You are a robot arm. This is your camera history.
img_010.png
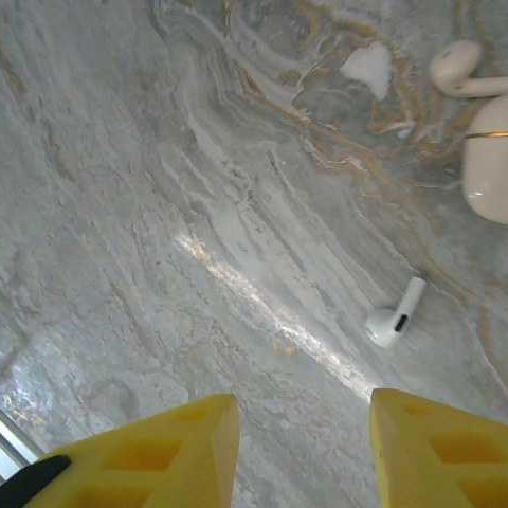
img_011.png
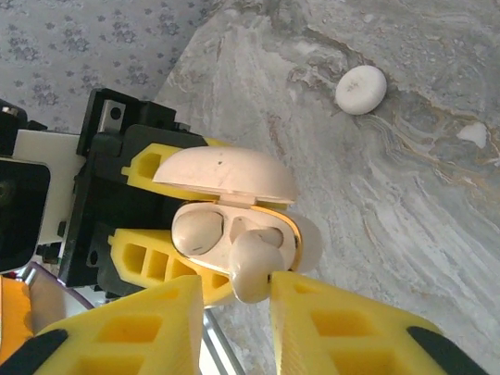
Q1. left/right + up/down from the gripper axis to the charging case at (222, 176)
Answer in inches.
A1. Left by 0.2 inches, up by 0.4 inches.

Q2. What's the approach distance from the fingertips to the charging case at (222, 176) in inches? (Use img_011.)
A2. Around 1.6 inches.

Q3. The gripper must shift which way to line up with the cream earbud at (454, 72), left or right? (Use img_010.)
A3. Right.

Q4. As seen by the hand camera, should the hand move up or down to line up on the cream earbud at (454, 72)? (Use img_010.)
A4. Up.

